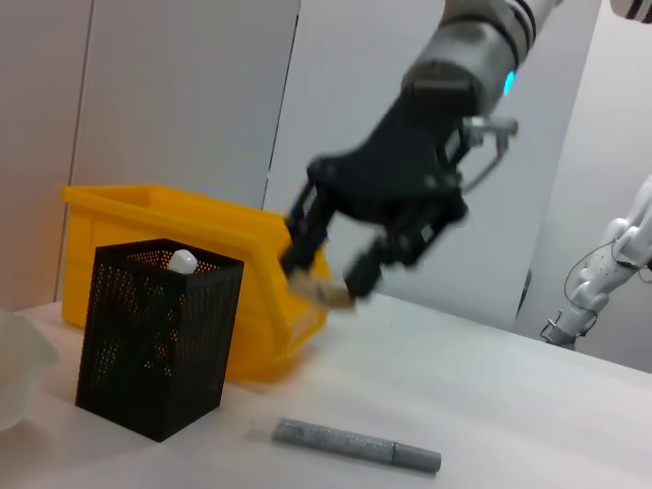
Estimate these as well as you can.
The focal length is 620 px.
Not the length, the width: how wide is the pen holder?
A: 4.6cm
B: 9.7cm
C: 2.2cm
=> B
What is the longest measurement of the pen holder?
A: 57.3cm
B: 28.1cm
C: 13.7cm
D: 6.7cm
=> C
Can you tell how far the pen holder is from the camera?
A: 38.3cm
B: 10.8cm
C: 20.4cm
=> A
